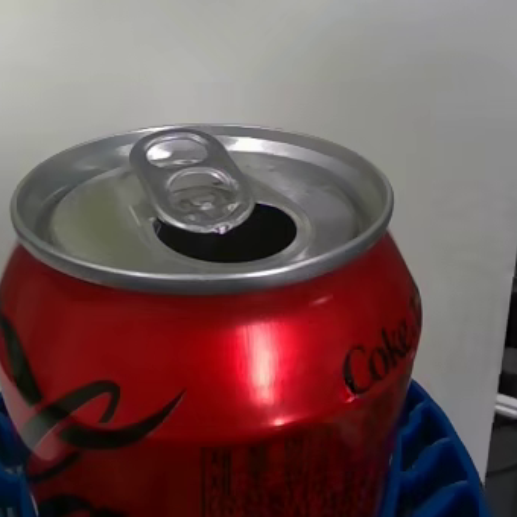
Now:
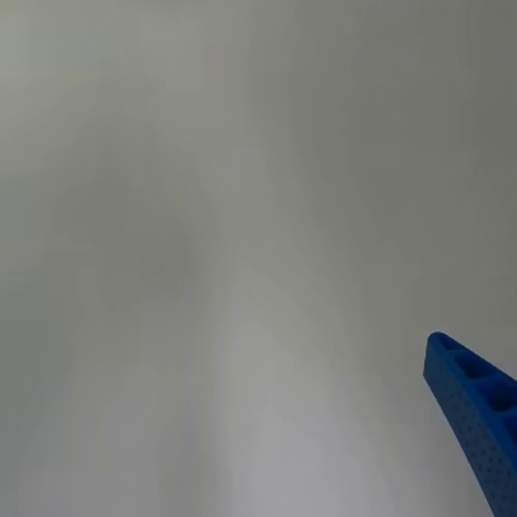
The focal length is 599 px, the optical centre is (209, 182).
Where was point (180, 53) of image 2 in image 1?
[184, 85]
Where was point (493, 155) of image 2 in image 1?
[439, 284]
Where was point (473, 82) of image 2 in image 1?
[445, 206]
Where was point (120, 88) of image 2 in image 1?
[115, 105]
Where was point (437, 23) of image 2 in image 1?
[433, 135]
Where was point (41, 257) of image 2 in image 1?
out of view
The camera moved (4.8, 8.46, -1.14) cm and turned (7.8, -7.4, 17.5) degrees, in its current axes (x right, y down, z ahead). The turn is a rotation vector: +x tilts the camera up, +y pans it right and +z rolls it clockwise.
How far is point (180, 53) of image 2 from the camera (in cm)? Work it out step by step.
Same point in image 1: (184, 85)
Lens distortion: small
Without the rotation = (184, 85) rotated by (-7.8, 7.4, -17.5) degrees = (245, 166)
Disparity in y = 166 − 53 = 113 px
Pixels from centre = 166 − 182 = -16 px
Depth = (focal length × move down − pixels from centre × move ahead) ÷ disparity = (599 × 8.46 − (-16) × (-1.14)) ÷ 113 = (5067.54 − 18.24) ÷ 113 = 5049.3 ÷ 113 = 44.7 cm
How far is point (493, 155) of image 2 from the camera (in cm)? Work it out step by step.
Same point in image 1: (439, 284)
Lens distortion: small
Without the rotation = (439, 284) rotated by (-7.8, 7.4, -17.5) degrees = (575, 284)
Disparity in y = 284 − 155 = 129 px
Pixels from centre = 284 − 182 = 102 px
Depth = (focal length × move down − pixels from centre × move ahead) ÷ disparity = (599 × 8.46 − 102 × (-1.14)) ÷ 129 = (5067.54 − (-116.28)) ÷ 129 = 5183.82 ÷ 129 = 40.2 cm
